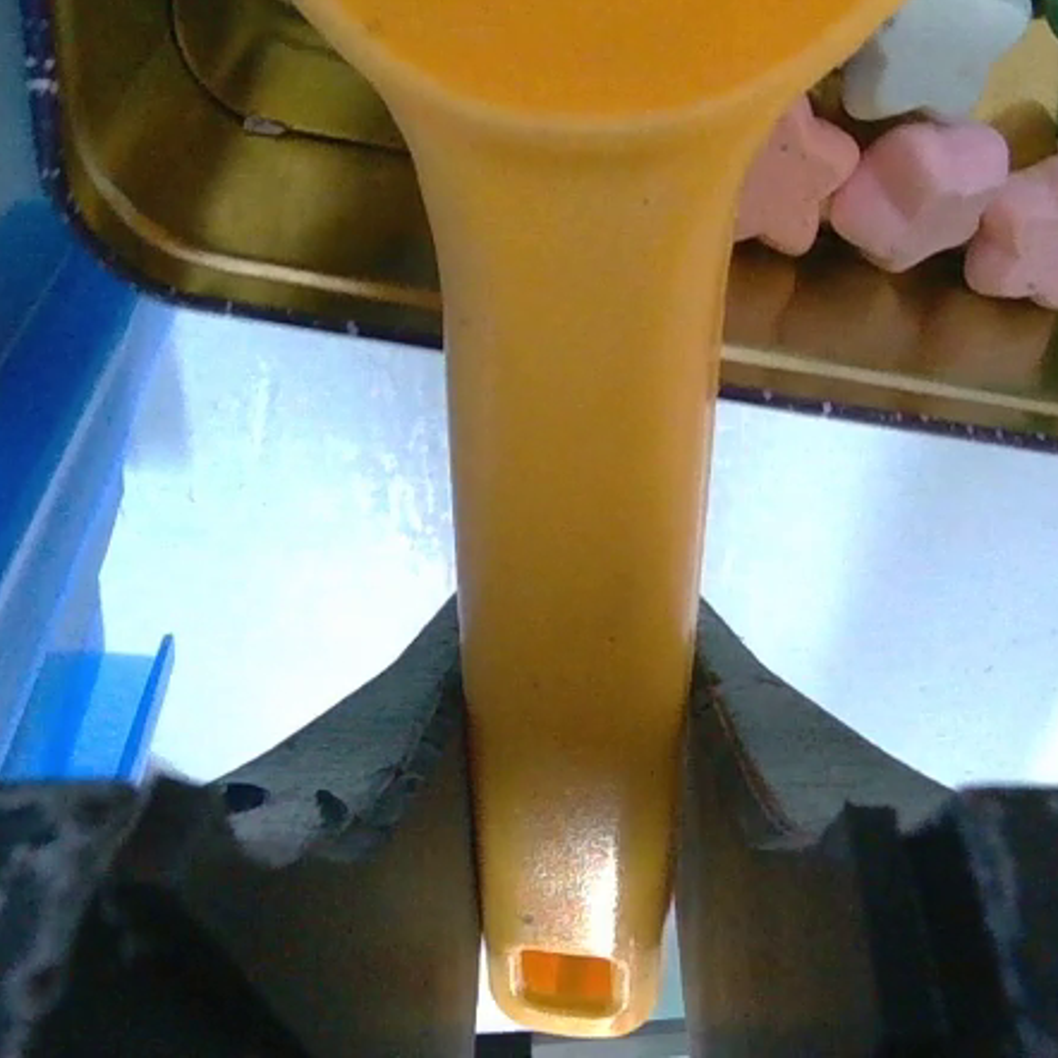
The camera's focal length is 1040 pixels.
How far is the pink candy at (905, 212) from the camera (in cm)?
13.3
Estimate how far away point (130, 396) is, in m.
0.132
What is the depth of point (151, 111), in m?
0.116
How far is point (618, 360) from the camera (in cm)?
8.6
